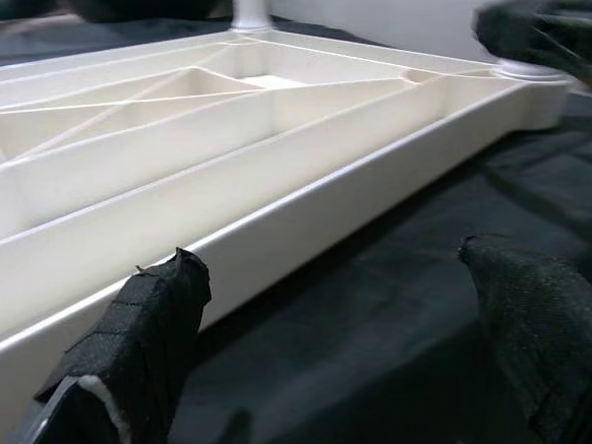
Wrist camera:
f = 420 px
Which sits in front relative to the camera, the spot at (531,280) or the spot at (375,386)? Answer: the spot at (531,280)
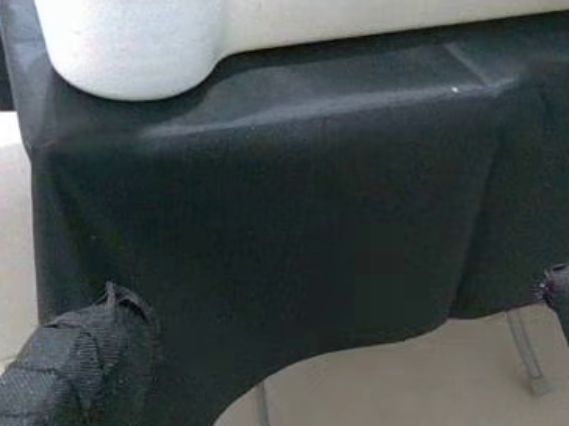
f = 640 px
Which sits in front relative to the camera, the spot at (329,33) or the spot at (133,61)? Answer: the spot at (133,61)
